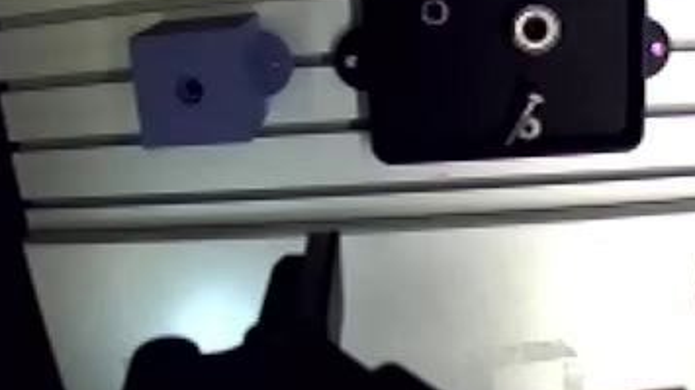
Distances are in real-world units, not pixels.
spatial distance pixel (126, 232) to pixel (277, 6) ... 8.5 in
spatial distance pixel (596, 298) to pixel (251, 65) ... 12.8 in
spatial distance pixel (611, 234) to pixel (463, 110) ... 6.1 in
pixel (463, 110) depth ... 20.8 in
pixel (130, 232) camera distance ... 23.0 in
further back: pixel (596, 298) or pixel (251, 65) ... pixel (596, 298)
